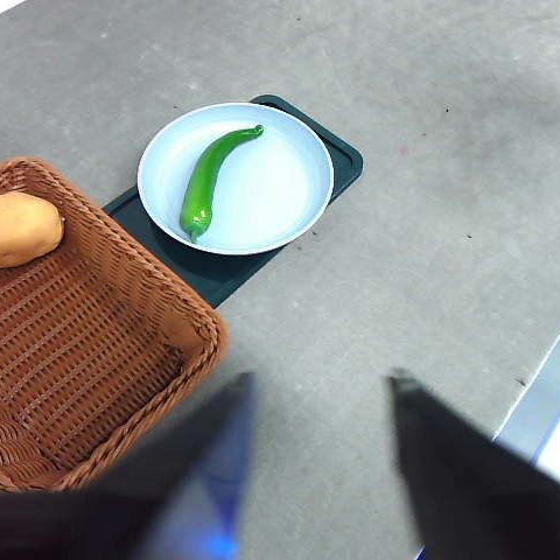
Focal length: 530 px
Not the length, the width: how wide is the plate at <273, 187>? (in cm) Answer in a sentence. That'd be about 20.2 cm.
Quick one: depth of the wicker basket? (in cm) Tell me briefly. Looks like 46.1 cm.
